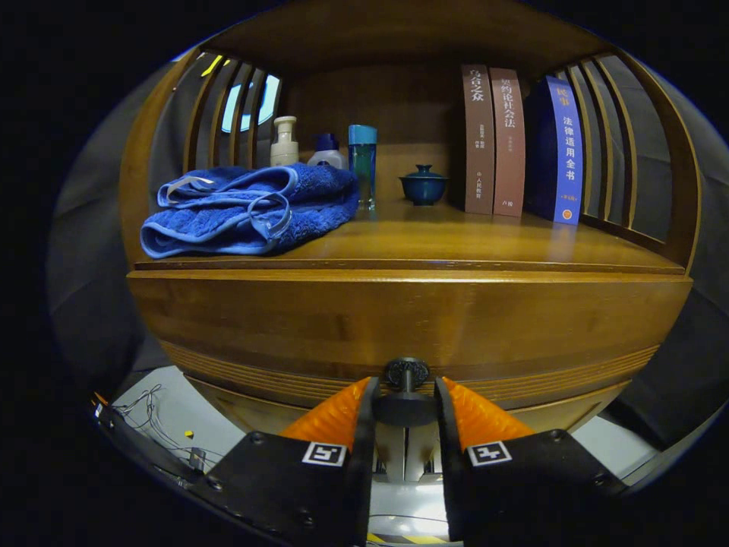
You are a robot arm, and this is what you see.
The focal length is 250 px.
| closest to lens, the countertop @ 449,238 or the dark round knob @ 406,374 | the dark round knob |
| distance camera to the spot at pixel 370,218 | 0.250 m |
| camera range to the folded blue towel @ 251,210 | 0.138 m |
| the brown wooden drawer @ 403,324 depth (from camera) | 0.119 m |
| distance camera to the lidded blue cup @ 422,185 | 0.309 m |
